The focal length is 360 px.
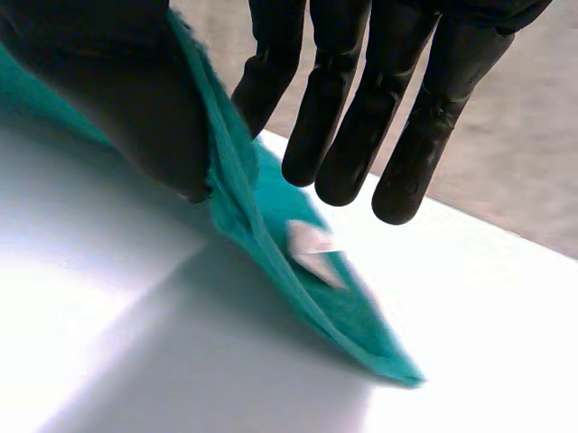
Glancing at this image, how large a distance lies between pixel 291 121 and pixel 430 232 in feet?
0.887

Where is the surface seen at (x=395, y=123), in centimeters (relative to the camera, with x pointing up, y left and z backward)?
(12.3, -14.8, -48.3)

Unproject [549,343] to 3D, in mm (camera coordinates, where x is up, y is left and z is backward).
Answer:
(-82, -167, -224)

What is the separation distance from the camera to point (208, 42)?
0.522 metres

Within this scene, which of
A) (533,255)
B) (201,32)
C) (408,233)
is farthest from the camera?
(201,32)

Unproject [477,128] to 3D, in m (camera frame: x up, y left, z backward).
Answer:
(0.110, -0.248, -0.458)

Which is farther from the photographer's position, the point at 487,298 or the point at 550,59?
the point at 550,59

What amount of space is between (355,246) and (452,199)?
306 millimetres

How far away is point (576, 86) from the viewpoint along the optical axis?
415 mm

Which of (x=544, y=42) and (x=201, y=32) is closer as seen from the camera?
(x=544, y=42)

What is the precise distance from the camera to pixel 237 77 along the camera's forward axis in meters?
0.526

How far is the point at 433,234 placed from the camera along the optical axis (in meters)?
0.344

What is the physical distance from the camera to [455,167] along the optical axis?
0.480m

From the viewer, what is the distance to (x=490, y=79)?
1.432 feet

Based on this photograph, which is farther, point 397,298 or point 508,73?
point 508,73

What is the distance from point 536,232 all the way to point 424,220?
0.712ft

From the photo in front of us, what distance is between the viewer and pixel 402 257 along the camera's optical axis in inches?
10.43

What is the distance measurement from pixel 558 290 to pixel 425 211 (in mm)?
143

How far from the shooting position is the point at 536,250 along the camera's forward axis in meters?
0.425

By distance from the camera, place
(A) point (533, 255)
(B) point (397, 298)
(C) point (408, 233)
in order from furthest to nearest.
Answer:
(A) point (533, 255), (C) point (408, 233), (B) point (397, 298)

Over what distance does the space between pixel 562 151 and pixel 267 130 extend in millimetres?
387

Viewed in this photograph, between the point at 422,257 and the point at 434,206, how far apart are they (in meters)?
0.198

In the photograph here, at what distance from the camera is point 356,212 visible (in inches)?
12.50
